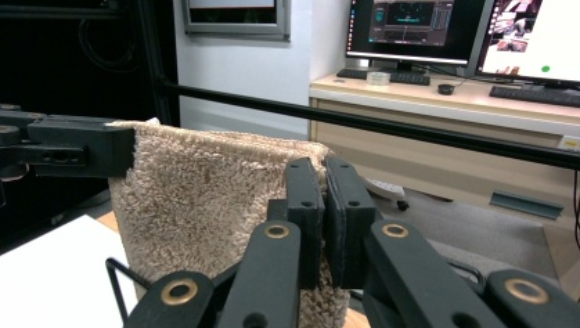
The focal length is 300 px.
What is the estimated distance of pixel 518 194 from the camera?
1147 mm

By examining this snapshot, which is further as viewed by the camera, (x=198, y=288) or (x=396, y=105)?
(x=396, y=105)

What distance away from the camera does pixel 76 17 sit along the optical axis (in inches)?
46.59

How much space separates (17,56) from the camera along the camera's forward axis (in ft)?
3.726

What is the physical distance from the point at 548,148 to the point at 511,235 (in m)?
1.026

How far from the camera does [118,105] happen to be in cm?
148.9

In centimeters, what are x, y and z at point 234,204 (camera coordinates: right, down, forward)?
(-2.7, 2.0, 14.7)

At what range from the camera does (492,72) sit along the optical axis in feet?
4.357

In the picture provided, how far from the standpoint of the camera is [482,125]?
109.1cm

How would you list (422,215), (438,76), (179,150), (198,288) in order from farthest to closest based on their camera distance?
(422,215) → (438,76) → (179,150) → (198,288)

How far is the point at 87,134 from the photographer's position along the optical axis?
131 mm

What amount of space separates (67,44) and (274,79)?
88.9 centimetres

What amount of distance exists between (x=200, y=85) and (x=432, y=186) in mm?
1320

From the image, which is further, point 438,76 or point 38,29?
point 438,76

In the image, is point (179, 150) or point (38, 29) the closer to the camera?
point (179, 150)

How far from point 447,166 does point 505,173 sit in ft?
0.657

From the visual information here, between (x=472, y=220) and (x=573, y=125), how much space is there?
849 millimetres

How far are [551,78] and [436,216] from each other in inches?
33.34

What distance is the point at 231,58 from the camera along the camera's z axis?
1.532 meters

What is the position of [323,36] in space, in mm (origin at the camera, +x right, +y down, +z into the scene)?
(154, -589, 1386)

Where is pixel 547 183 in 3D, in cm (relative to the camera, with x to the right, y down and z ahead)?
(93.6, 7.0, 108.5)

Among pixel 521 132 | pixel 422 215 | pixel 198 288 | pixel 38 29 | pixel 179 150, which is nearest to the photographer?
pixel 198 288

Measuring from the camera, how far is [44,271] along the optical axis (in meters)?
0.506
